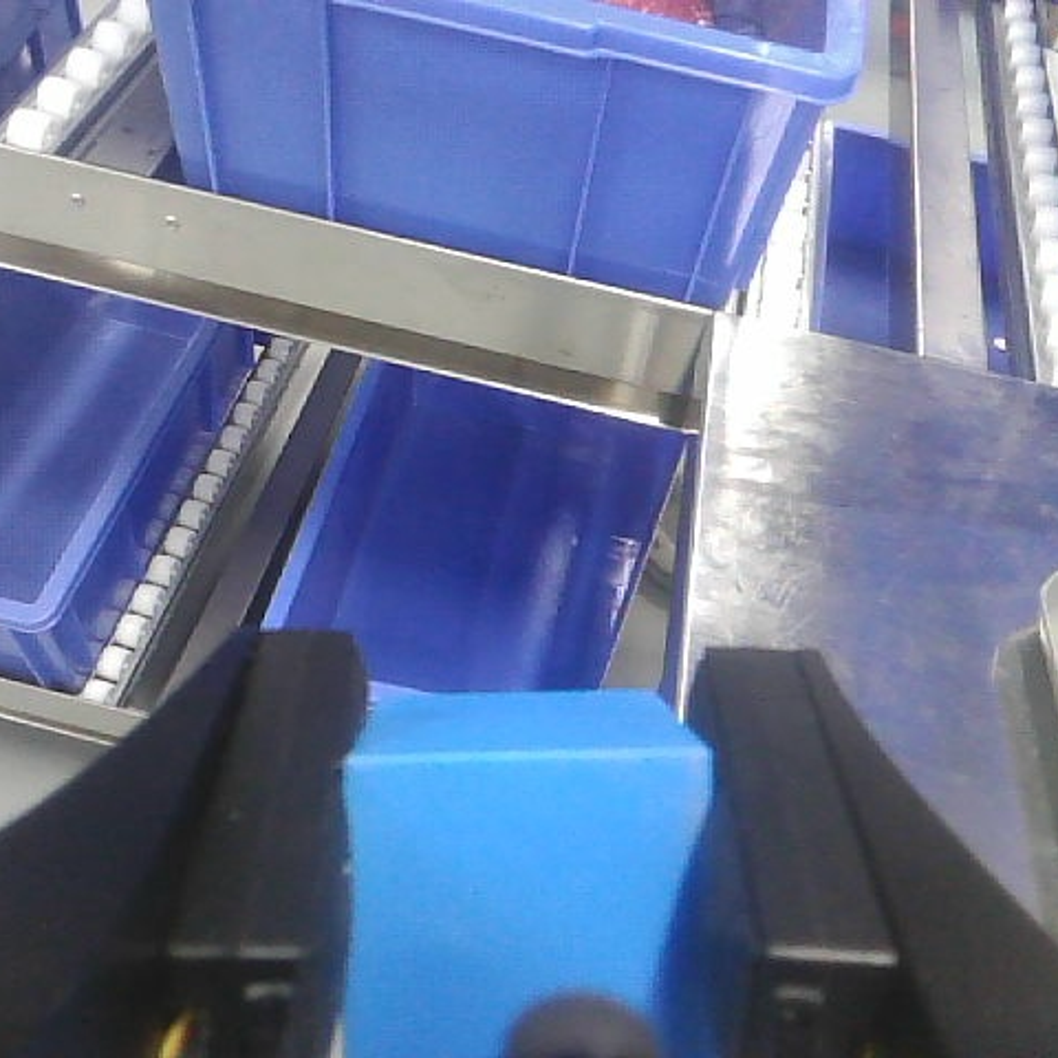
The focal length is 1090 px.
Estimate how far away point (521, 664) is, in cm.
104.6
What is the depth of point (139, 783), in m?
0.087
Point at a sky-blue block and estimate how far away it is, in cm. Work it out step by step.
Location: (523, 873)
Edges: (527, 693), (527, 1006)
Span in pixels = 1006 - 693 = 313 px
Actual span: about 2.8 cm
Distance = focal length * actual span / span in pixels = 1090 * 2.8 / 313 = 9.8 cm
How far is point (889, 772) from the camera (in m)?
0.099
